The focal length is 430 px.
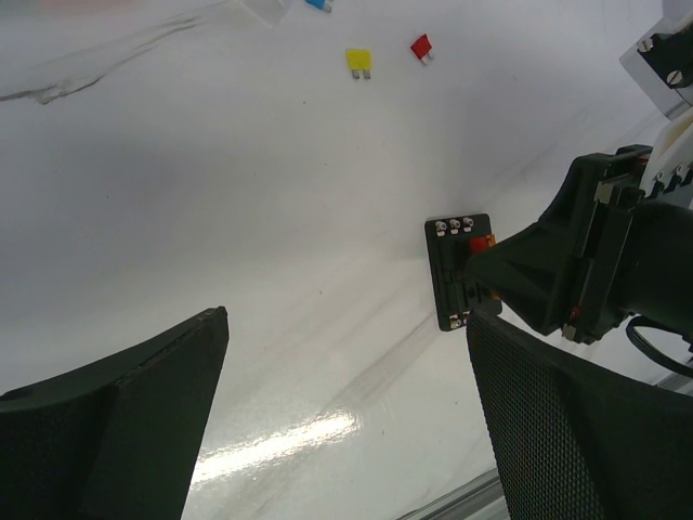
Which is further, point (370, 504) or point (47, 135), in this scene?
point (370, 504)

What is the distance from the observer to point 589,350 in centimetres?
44.1

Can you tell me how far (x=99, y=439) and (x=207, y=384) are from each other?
0.171 ft

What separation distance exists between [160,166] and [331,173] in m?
0.106

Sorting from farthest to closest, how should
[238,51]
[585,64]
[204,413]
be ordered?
1. [585,64]
2. [238,51]
3. [204,413]

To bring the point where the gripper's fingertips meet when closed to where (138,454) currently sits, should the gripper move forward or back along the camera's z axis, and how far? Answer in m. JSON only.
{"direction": "back", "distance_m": 0.053}

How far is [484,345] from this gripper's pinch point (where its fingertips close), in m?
0.053

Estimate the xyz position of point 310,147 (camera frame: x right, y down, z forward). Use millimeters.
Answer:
(-23, -73, 273)

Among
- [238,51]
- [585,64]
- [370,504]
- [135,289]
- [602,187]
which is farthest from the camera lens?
[585,64]

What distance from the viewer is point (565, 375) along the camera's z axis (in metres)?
0.081

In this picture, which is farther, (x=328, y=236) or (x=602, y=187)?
(x=328, y=236)

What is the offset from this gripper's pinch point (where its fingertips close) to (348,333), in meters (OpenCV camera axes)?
(0.007, 0.029, 0.131)

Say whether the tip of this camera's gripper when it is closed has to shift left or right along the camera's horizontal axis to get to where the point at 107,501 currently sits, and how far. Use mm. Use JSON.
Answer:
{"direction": "left", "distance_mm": 43}

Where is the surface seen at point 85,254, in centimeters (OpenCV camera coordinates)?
(-12.7, -0.4, 20.3)

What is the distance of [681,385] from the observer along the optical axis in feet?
1.827

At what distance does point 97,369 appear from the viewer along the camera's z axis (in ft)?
0.311

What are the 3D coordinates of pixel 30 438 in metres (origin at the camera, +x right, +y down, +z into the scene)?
(-0.051, 0.029, 0.068)

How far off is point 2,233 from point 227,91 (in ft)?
0.440

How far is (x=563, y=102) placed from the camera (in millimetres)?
435

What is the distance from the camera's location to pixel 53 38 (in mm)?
201

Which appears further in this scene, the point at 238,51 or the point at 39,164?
the point at 238,51

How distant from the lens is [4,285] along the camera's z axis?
0.611 feet

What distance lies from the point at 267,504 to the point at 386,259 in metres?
0.170

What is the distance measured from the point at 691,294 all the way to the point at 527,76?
0.967ft

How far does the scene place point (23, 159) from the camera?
192mm

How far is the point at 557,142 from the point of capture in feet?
1.389
